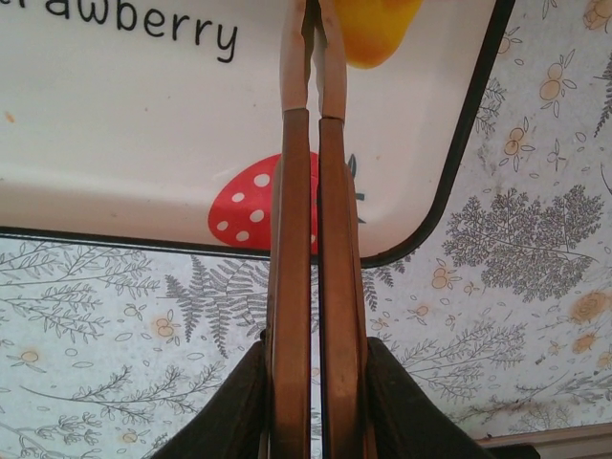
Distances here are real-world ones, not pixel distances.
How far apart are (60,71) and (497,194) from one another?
244 mm

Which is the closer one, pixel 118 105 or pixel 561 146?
pixel 118 105

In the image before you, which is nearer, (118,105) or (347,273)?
(347,273)

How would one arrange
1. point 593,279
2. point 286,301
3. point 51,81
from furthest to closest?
point 593,279 → point 51,81 → point 286,301

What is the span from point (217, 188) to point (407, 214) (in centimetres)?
10.9

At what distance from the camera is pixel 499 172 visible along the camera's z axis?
0.228 meters

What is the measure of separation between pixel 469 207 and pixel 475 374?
149 mm

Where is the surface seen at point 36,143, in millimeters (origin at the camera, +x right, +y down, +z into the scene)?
(-126, -41, 171)

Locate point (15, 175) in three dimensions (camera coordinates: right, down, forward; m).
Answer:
(-0.138, -0.027, 0.175)

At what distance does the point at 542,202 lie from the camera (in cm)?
24.3

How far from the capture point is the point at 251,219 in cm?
20.3

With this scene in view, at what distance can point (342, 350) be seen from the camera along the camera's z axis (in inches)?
2.99

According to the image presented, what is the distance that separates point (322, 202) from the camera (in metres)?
0.091

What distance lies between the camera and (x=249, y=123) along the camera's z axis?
0.186 meters

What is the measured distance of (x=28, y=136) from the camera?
16.9 centimetres

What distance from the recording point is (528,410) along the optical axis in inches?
13.07

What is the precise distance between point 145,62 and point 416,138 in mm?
141

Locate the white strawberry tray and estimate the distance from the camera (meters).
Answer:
[115, 143], 0.178 meters
